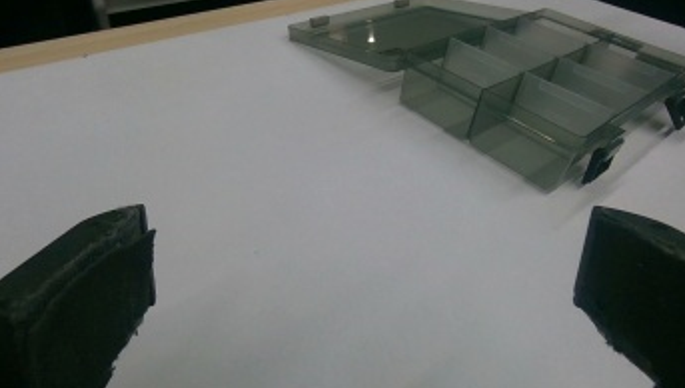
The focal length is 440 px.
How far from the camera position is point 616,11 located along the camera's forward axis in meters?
0.571

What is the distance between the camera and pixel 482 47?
0.360 meters

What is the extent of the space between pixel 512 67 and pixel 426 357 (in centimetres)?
21.3

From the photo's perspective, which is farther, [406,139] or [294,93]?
[294,93]

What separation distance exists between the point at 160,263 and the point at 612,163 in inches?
11.58

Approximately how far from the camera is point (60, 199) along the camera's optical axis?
0.761 feet

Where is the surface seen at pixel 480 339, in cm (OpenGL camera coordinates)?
(5.9, -6.3, -19.0)

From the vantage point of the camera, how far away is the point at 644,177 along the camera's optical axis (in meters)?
0.294

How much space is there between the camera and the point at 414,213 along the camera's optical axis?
246mm

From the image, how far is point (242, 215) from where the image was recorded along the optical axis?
23.4 cm

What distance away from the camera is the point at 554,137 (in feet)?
0.826

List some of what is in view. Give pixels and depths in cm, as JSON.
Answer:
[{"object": "box", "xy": [542, 93], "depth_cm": 29.2}]

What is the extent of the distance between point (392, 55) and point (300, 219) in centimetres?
16.6

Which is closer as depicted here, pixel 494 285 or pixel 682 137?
pixel 494 285

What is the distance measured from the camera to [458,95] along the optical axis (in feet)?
0.945

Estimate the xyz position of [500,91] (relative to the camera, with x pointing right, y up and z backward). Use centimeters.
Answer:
(10.3, 6.7, -28.6)

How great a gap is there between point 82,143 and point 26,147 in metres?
0.033

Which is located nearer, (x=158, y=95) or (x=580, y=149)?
(x=580, y=149)
